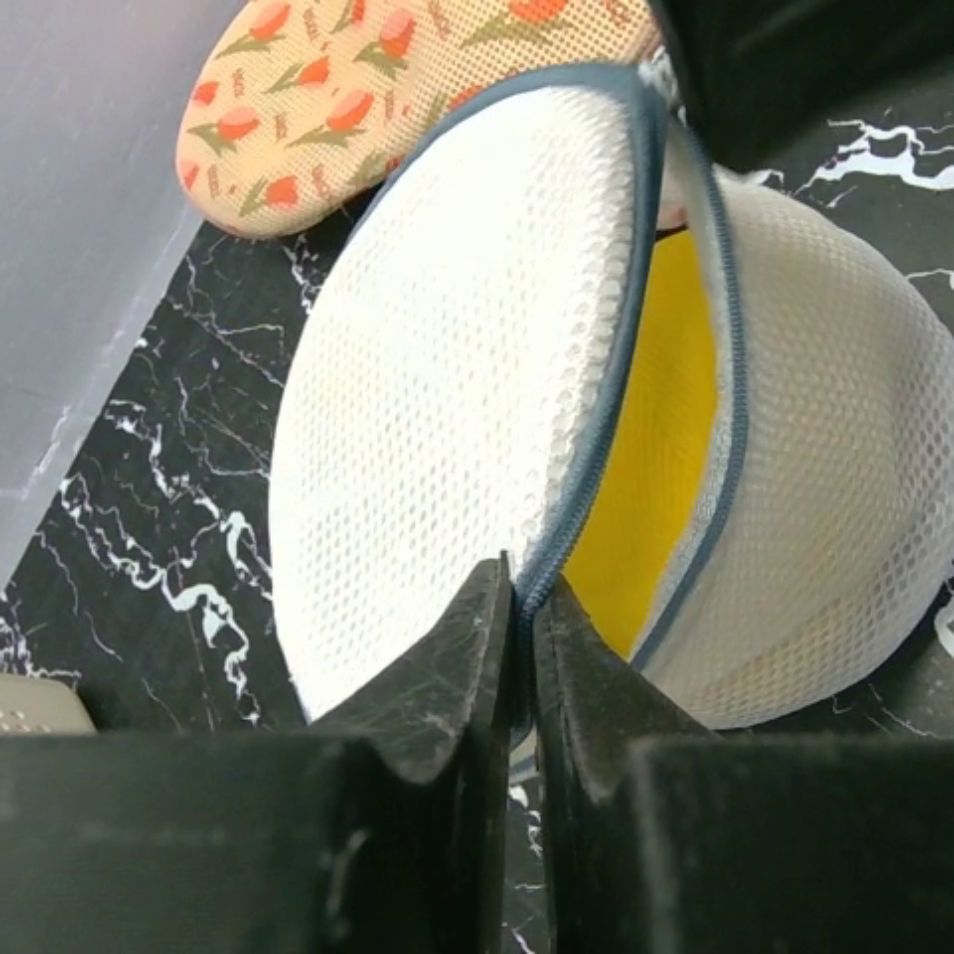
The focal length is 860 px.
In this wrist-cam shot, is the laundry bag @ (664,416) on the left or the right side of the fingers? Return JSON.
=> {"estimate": "right"}
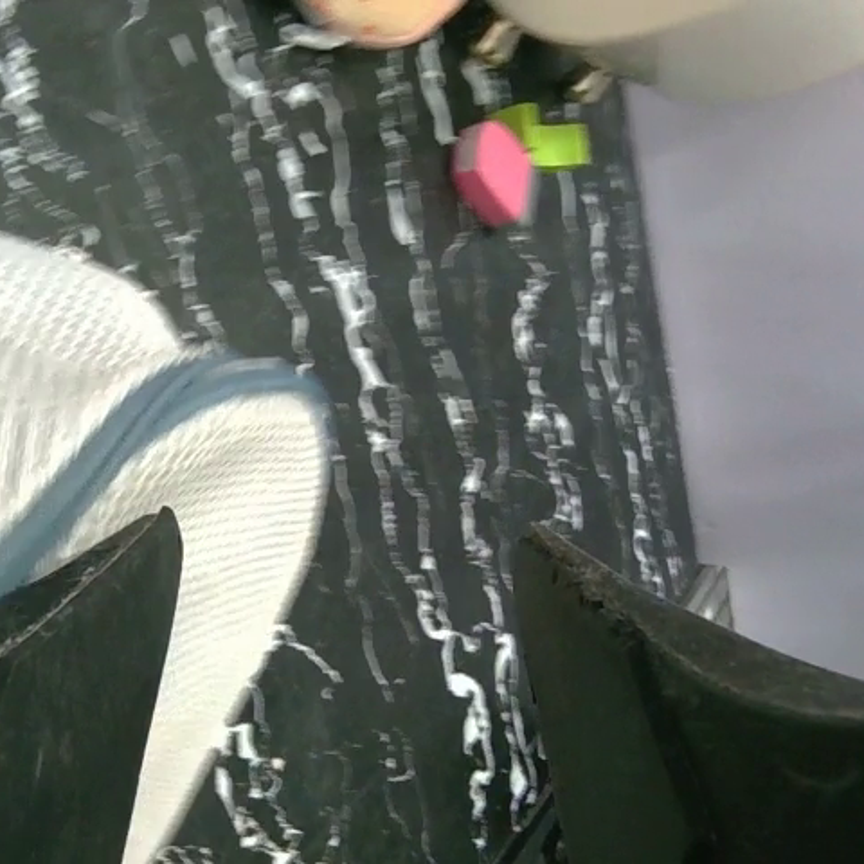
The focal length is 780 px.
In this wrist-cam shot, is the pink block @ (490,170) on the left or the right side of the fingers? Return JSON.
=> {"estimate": "right"}
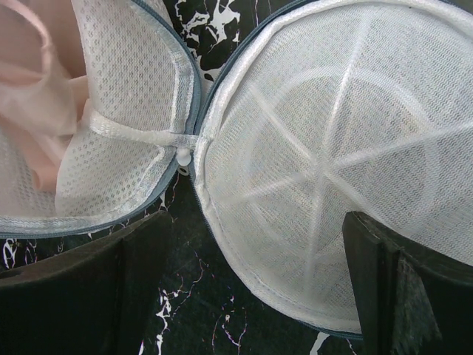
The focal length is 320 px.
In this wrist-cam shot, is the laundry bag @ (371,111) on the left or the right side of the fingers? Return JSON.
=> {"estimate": "right"}
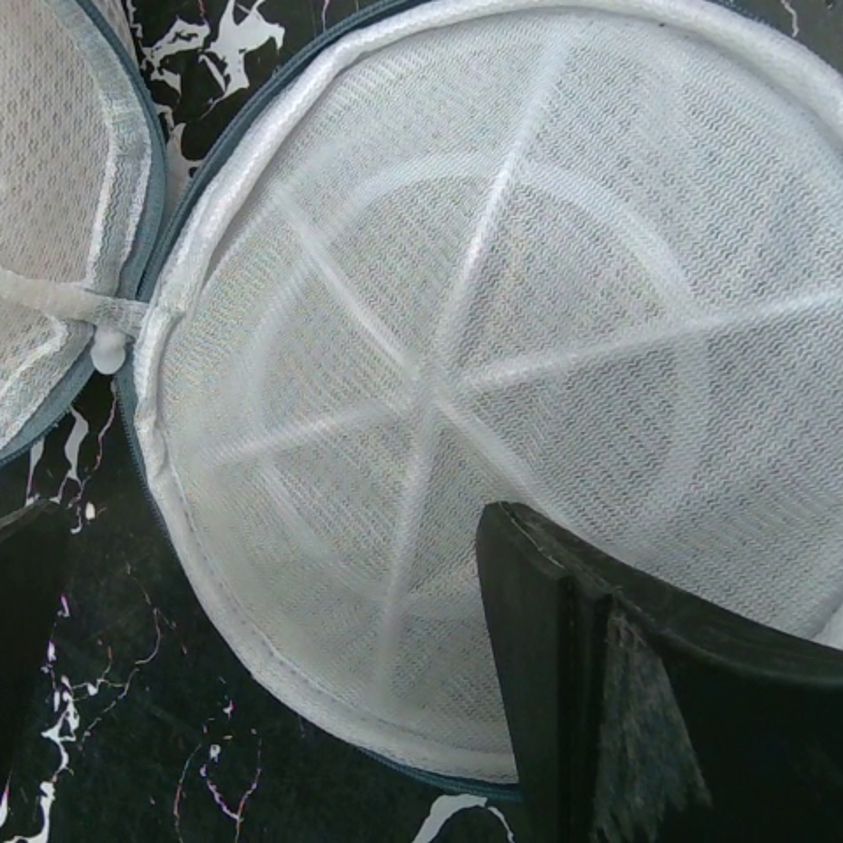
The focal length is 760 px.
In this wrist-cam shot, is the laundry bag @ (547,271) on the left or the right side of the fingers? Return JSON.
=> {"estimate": "right"}
